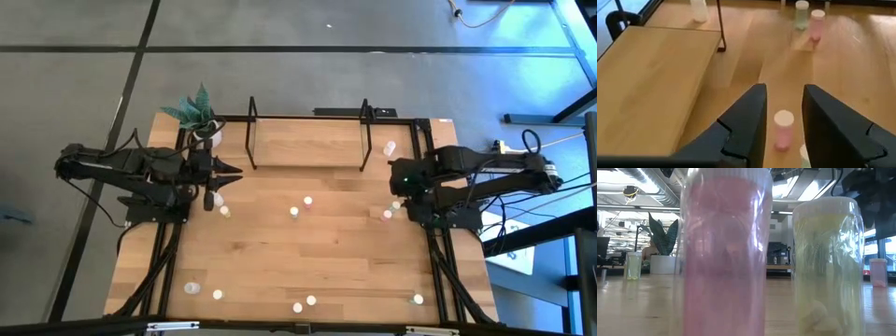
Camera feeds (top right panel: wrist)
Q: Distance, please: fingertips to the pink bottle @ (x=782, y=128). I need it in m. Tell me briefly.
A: That's about 0.304 m.
